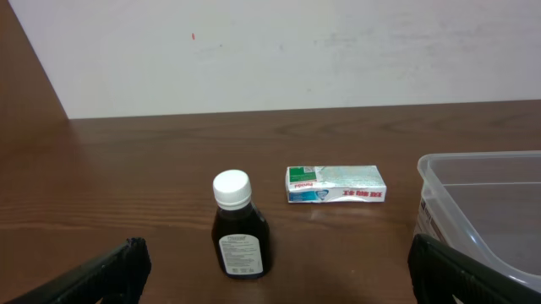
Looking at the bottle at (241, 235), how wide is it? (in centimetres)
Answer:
4.7 cm
